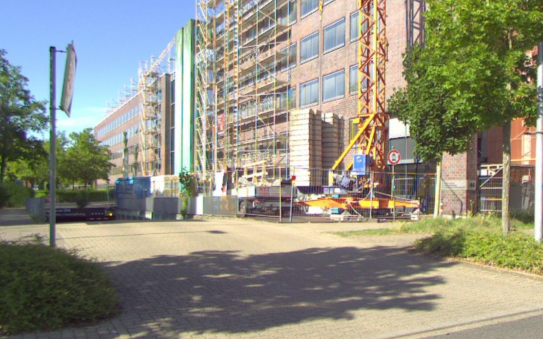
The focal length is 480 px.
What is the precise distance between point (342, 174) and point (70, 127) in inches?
2121

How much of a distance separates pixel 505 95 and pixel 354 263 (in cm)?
451

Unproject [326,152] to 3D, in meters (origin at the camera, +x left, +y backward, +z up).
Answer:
(-2.84, -24.77, 0.84)

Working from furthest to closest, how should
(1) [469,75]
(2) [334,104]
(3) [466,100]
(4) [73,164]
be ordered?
1. (4) [73,164]
2. (2) [334,104]
3. (3) [466,100]
4. (1) [469,75]

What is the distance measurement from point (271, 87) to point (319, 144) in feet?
38.8

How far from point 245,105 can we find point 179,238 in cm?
3257

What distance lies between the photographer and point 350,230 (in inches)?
535

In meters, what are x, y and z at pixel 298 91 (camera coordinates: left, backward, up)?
(-2.04, -35.27, 5.43)

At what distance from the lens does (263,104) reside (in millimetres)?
40408

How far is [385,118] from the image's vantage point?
27.3 metres

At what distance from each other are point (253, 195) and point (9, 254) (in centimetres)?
1523

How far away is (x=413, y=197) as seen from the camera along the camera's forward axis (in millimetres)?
22469

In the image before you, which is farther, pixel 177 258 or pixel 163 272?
pixel 177 258

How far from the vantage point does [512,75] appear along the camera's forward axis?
880 cm

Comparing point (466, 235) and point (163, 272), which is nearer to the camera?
point (163, 272)

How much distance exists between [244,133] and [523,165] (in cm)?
2502

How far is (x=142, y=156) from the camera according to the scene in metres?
68.0

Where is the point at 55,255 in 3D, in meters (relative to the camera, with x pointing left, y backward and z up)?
(2.65, -6.04, -1.02)

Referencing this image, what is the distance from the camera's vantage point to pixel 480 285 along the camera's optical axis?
7.44 meters

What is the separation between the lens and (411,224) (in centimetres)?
1465

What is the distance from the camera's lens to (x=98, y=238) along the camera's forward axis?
11.2 m

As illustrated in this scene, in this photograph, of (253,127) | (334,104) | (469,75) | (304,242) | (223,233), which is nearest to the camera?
(469,75)

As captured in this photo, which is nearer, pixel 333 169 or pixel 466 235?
pixel 466 235
